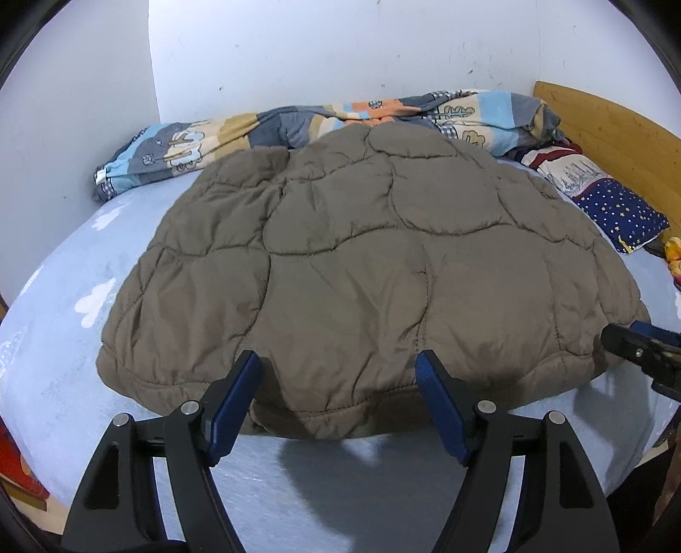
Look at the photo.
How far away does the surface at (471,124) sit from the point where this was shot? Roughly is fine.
60 centimeters

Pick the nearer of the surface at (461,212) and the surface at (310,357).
The surface at (310,357)

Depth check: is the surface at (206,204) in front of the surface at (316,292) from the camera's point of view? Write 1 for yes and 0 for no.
0

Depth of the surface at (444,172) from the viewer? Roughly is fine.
20 centimeters

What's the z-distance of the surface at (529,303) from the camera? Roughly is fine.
13 centimeters

